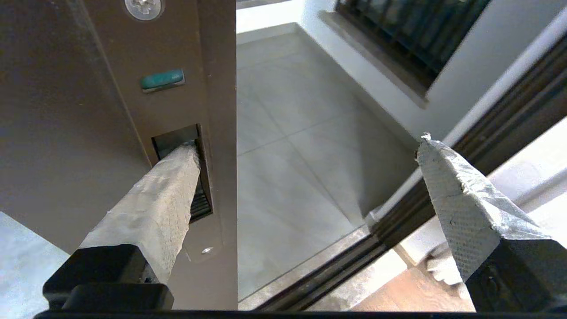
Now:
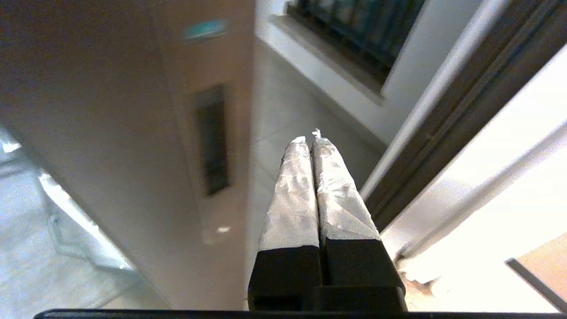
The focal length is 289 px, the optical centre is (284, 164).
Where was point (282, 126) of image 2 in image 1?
[320, 120]
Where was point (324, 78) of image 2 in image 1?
[367, 77]
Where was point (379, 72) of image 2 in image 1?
[425, 76]
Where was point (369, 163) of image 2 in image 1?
[404, 164]
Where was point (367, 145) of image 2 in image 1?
[404, 147]
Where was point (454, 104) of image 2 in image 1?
[517, 107]
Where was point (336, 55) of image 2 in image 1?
[382, 55]
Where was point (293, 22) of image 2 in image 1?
[342, 19]
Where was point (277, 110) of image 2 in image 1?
[316, 104]
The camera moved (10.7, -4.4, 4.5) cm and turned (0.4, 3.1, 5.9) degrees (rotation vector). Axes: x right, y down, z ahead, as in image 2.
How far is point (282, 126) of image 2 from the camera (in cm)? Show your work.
Match in image 1: (320, 120)
Lens distortion: small
Without the rotation = (320, 120) rotated by (-0.4, -3.1, -5.9) degrees = (300, 120)
Parallax in x = 300 - 282 = 18 px
Pixels from centre = 300 - 284 = 16 px
Depth = (focal length * move right - pixels from centre * move ahead) / parallax = (289 * 10.7 - 16 * 4.5) / 18 = (3092.3 - 72) / 18 = 3020.3 / 18 = 167.8 cm
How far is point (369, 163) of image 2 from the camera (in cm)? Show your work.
Match in image 1: (404, 164)
Lens distortion: small
Without the rotation = (404, 164) rotated by (-0.4, -3.1, -5.9) degrees = (386, 155)
Parallax in x = 386 - 369 = 17 px
Pixels from centre = 386 - 284 = 102 px
Depth = (focal length * move right - pixels from centre * move ahead) / parallax = (289 * 10.7 - 102 * 4.5) / 17 = (3092.3 - 459) / 17 = 2633.3 / 17 = 154.9 cm
